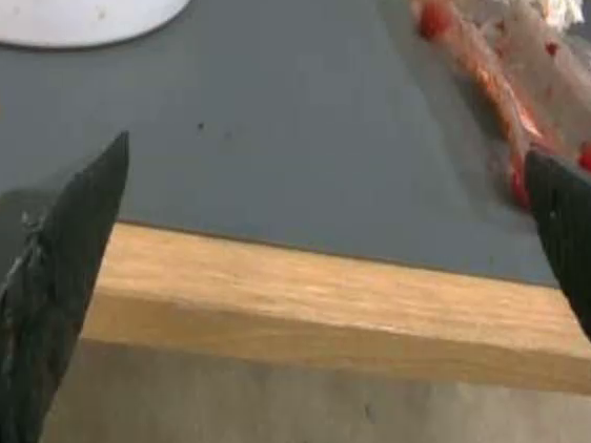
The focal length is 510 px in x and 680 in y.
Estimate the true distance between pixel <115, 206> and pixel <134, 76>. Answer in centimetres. 14.6 cm.
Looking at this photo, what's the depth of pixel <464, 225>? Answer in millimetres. 260 mm.
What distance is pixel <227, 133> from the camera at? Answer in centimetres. 24.8 cm.
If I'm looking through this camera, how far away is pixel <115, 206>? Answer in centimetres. 12.3 cm.
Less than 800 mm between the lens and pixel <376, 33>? Yes.
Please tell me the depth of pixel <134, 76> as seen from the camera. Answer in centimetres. 25.3 cm.
